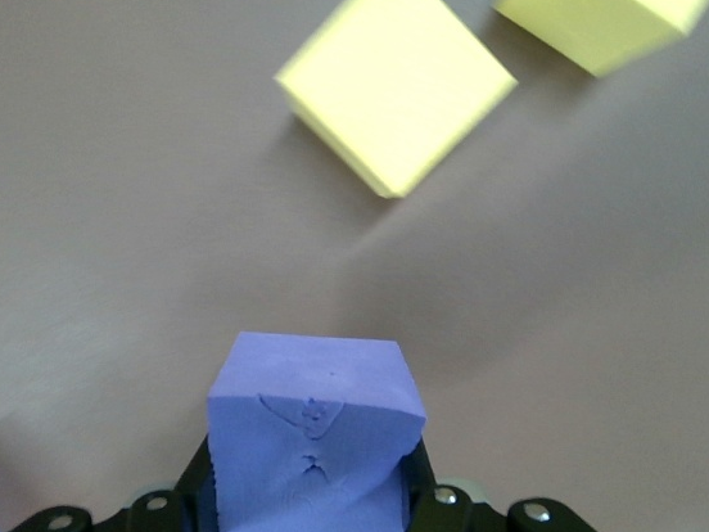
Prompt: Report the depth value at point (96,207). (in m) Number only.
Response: 0.241

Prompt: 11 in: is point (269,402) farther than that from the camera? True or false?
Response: False.

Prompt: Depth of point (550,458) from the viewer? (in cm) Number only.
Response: 26.6

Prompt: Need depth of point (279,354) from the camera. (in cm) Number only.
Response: 16.5

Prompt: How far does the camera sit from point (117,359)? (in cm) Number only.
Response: 25.0

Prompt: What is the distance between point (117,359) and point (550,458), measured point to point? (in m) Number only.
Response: 0.233

